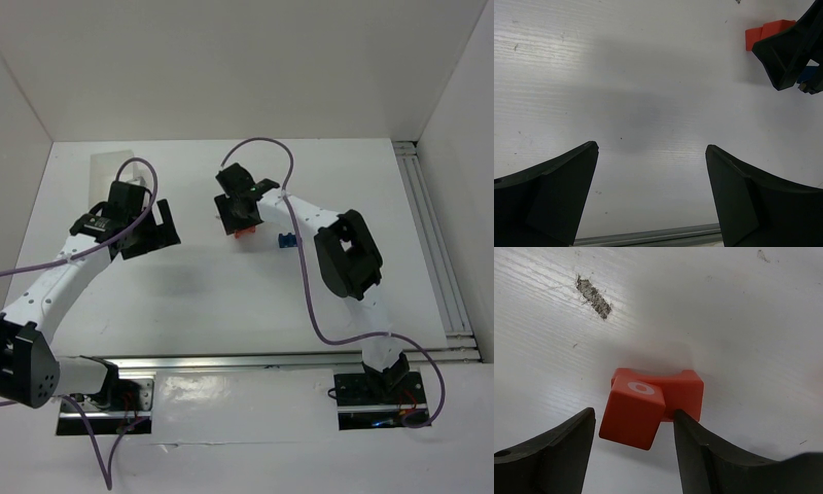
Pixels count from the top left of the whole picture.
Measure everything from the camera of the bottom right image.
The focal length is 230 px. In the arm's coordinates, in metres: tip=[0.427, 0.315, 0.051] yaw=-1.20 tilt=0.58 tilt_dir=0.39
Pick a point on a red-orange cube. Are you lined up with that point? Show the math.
Red-orange cube: at (628, 415)
Going straight down, the gripper lands at: (633, 414)
Error right in the image ≈ 0.000 m
Error up in the image ≈ 0.011 m
Image right, in the arm's axes = (cos(yaw), sin(yaw)) = (cos(-1.20), sin(-1.20)) = (0.362, -0.932)
Image up, in the arm's axes = (-sin(yaw), cos(yaw)) = (0.932, 0.362)
Move = error right × image right + error up × image up = 0.000 × (0.362, -0.932) + 0.011 × (0.932, 0.362) = (0.010, 0.004) m
Target = tip + move = (0.427, 0.315) + (0.010, 0.004) = (0.437, 0.319) m
Length of the move = √(0.010² + 0.004²) = 0.011 m
Lined up (within 0.02 m)? 0.011 < 0.02, so yes
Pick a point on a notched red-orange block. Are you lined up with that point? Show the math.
Notched red-orange block: at (683, 392)
Going straight down, the gripper lands at: (633, 414)
Error right in the image ≈ 0.032 m
Error up in the image ≈ 0.014 m
Image right, in the arm's axes = (cos(yaw), sin(yaw)) = (cos(-1.20), sin(-1.20)) = (0.362, -0.932)
Image up, in the arm's axes = (-sin(yaw), cos(yaw)) = (0.932, 0.362)
Move = error right × image right + error up × image up = 0.032 × (0.362, -0.932) + 0.014 × (0.932, 0.362) = (0.025, -0.025) m
Target = tip + move = (0.427, 0.315) + (0.025, -0.025) = (0.452, 0.290) m
Length of the move = √(0.025² + (-0.025)²) = 0.035 m
Lined up (within 0.02 m)? 0.035 ≥ 0.02, so no
